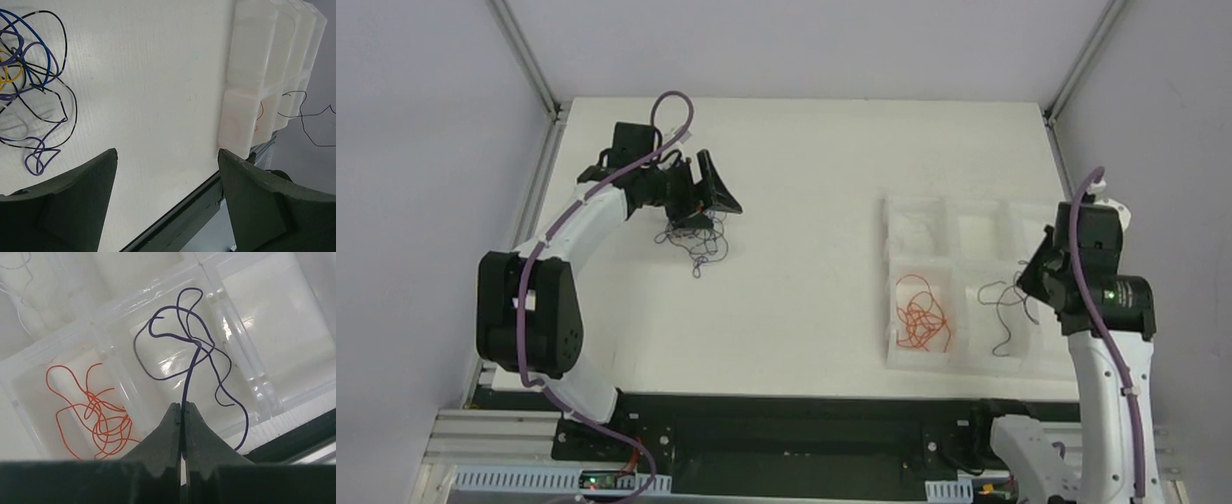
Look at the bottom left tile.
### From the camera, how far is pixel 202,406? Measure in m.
0.351 m

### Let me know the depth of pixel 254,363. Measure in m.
0.263 m

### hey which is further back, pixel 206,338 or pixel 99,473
pixel 206,338

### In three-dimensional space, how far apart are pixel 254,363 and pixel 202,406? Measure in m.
0.107 m

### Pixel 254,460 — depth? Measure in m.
0.359 m

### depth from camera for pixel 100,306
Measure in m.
0.280 m

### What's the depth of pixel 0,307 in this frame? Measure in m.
0.346 m

